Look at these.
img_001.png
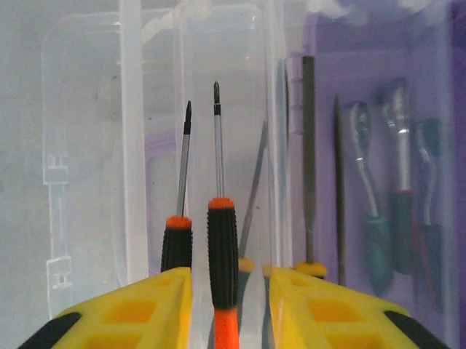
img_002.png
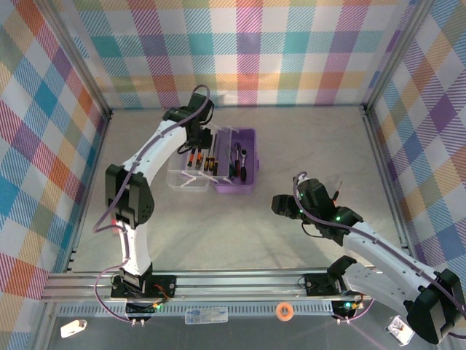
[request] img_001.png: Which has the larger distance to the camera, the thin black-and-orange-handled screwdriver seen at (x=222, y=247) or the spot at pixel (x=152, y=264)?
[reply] The spot at pixel (x=152, y=264)
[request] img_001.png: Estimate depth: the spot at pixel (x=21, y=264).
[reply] 24.4 cm
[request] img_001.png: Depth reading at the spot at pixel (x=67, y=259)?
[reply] 24.3 cm
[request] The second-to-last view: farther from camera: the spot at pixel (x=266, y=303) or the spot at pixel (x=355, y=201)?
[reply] The spot at pixel (x=355, y=201)
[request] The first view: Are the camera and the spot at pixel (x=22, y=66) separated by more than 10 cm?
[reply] Yes
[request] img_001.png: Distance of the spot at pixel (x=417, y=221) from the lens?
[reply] 21.9 cm
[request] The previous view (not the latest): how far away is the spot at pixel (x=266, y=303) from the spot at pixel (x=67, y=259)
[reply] 18.3 cm
